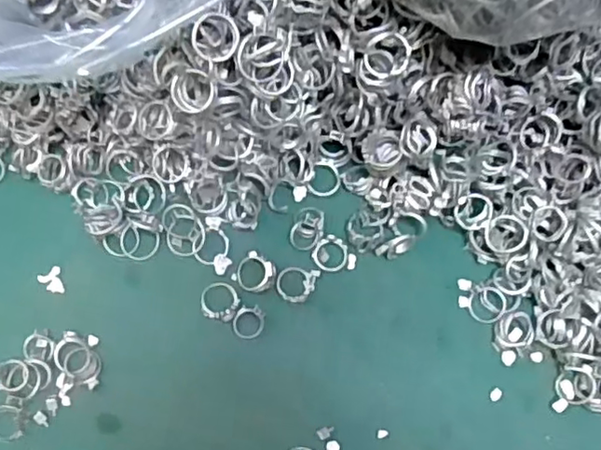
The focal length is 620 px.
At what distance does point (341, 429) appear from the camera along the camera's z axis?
33.1 centimetres

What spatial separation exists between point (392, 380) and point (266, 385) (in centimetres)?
7.2

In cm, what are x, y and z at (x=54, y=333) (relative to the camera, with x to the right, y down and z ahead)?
(-13.7, 6.0, 32.4)

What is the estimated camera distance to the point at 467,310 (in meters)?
0.36

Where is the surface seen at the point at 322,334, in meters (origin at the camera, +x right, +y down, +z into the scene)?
(0.012, 0.063, 0.350)

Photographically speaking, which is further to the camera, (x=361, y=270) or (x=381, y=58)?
(x=361, y=270)

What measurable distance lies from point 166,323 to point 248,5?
17.1cm

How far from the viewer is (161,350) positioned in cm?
33.2

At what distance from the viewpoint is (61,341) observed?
0.32 m

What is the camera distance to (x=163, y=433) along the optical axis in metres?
0.32

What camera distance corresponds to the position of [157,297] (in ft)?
1.12

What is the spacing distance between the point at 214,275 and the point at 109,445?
111 mm

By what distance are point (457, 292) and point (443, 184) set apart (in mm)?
63

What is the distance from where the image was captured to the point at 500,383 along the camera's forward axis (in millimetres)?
353

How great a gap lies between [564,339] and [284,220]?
0.17 metres

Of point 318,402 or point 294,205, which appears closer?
point 318,402

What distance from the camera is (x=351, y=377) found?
345mm

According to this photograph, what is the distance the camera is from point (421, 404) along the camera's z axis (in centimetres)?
34.3

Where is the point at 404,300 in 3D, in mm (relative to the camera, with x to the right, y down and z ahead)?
(59, 45, 365)

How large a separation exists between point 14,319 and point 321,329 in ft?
0.57

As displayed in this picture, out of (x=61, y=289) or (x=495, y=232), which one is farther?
(x=495, y=232)
